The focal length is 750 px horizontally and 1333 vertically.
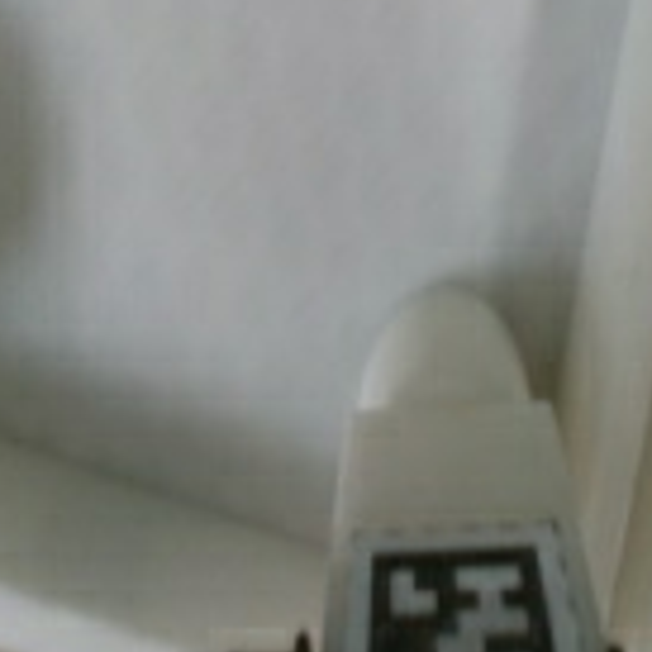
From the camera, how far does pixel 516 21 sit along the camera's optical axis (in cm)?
12.5

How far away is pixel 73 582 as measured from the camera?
0.137 m

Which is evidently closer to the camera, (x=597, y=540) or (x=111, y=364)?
(x=597, y=540)

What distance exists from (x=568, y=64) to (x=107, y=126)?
8.1 centimetres

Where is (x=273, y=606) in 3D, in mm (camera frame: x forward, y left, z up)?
(139, 9, -29)

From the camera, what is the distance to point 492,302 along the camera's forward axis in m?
0.135

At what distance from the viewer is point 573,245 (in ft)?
0.431

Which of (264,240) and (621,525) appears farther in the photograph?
(264,240)

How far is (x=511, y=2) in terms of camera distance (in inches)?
4.92

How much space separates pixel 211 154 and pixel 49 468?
0.047 meters

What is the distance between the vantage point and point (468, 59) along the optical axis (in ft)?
0.418

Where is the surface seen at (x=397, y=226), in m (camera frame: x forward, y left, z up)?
(0.134, -0.013, 0.010)

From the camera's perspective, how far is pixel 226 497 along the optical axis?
0.148 meters

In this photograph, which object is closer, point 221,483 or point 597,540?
point 597,540

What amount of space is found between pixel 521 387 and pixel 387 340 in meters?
0.025

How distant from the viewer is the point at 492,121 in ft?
0.423

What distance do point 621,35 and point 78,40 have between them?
9.3 centimetres

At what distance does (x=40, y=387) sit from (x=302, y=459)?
49 mm

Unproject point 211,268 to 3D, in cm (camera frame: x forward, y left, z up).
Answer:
(14.0, 2.1, 0.6)

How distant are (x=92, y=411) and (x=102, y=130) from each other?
0.101ft

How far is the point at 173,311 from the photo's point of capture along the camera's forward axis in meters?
0.142
